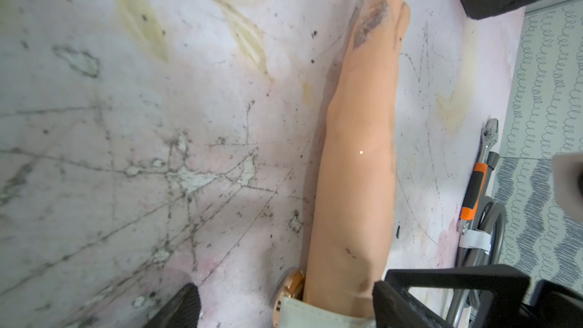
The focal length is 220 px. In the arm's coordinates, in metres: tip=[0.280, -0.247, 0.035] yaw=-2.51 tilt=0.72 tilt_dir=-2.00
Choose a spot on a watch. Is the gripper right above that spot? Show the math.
Watch: pixel (290, 305)
Where the gripper would land: (256, 269)
Gap right in the image ≈ 0.011 m
Gap up in the image ≈ -0.017 m
Image right, in the arm's axes = (cos(yaw), sin(yaw)) = (cos(-2.51), sin(-2.51)) = (-0.807, -0.590)
Image up, in the arm's axes = (-sin(yaw), cos(yaw)) = (0.590, -0.807)
Move = gap right × image right + gap up × image up = 0.011 × (-0.807, -0.590) + (-0.017) × (0.590, -0.807) = (-0.019, 0.007) m
Goal = tip + move = (0.280, -0.247) + (-0.019, 0.007) = (0.261, -0.240) m
Length of the move = √((-0.019)² + 0.007²) = 0.02025 m
Lined up (within 0.02 m)? 0.02025 ≥ 0.02, so no
